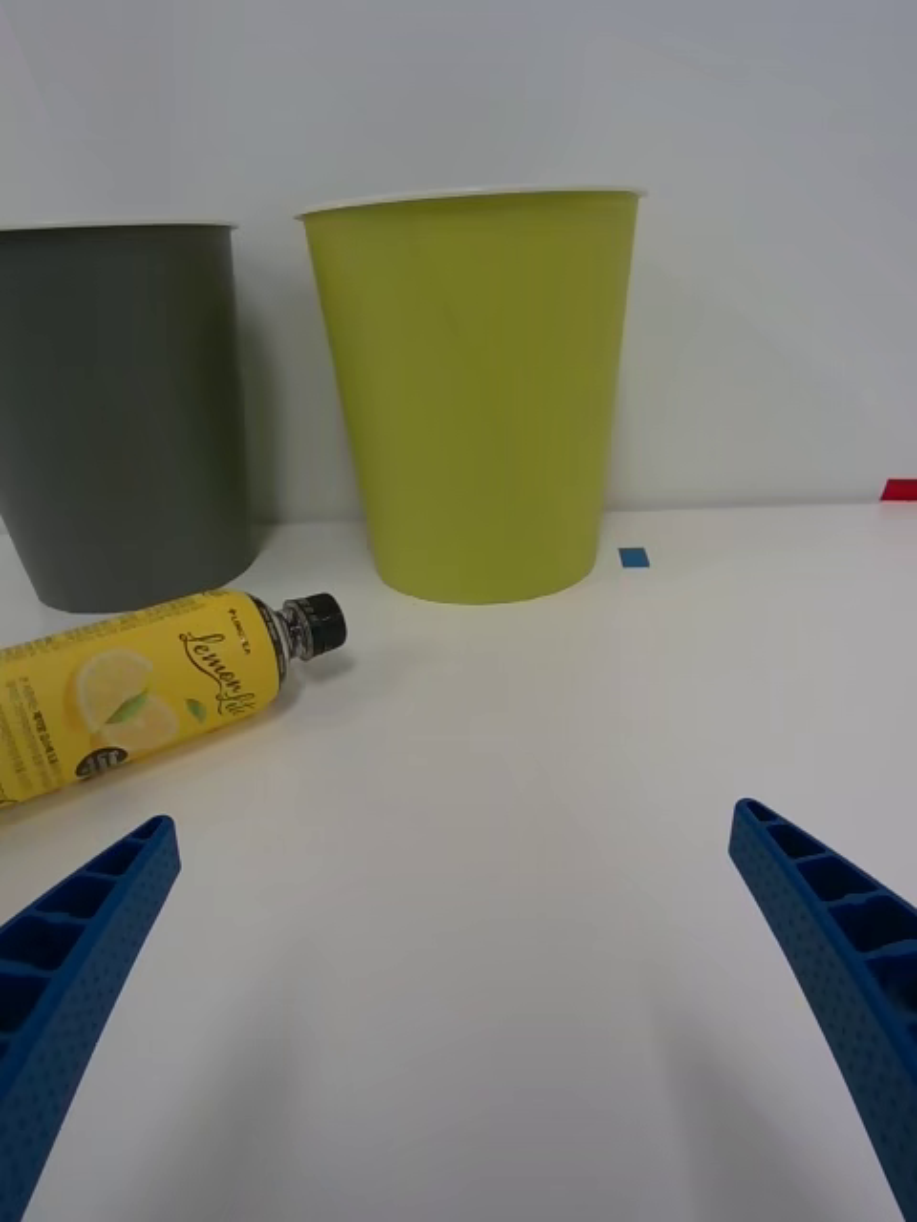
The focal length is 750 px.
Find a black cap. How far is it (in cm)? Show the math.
Location: (325, 621)
Opposite edges: (307, 598), (332, 648)
Size in the image = sqrt((332 - 307)^2 + (648 - 598)^2) = 56 px
True size ≈ 2.8 cm
Distance from the camera = focal length * true size / size in the image = 750 * 2.8 / 56 = 37.5 cm
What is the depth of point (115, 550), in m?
0.48
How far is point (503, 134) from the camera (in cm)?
51.0
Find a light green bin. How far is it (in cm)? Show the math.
Location: (476, 379)
Opposite edges: (470, 195), (503, 601)
Size in the image = sqrt((503 - 470)^2 + (601 - 195)^2) = 407 px
True size ≈ 22.8 cm
Distance from the camera = focal length * true size / size in the image = 750 * 22.8 / 407 = 42.0 cm
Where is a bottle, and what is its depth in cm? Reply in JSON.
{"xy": [85, 701], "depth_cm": 30.5}
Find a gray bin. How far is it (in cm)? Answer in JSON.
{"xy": [123, 440], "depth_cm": 45.6}
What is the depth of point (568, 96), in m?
0.50
